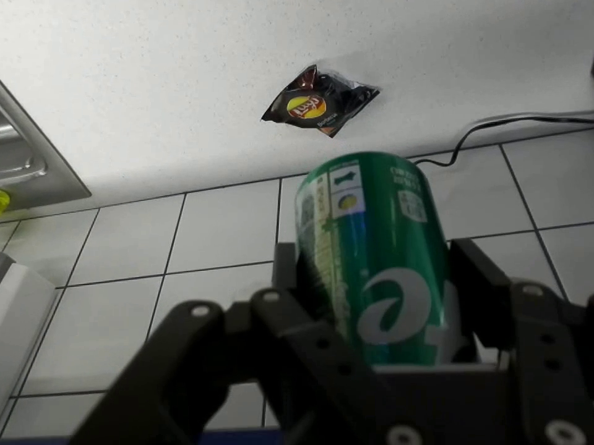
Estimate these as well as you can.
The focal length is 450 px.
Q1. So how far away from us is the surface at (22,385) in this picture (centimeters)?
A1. Approximately 71.0 centimeters.

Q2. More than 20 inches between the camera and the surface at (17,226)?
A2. Yes

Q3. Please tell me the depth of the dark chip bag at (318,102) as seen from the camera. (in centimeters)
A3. 69.1 centimeters.

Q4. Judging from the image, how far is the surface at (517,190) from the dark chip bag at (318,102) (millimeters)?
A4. My estimate is 356 millimeters.

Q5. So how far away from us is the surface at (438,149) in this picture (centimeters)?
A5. Somewhere near 82.6 centimeters.

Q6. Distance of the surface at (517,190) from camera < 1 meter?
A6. Yes

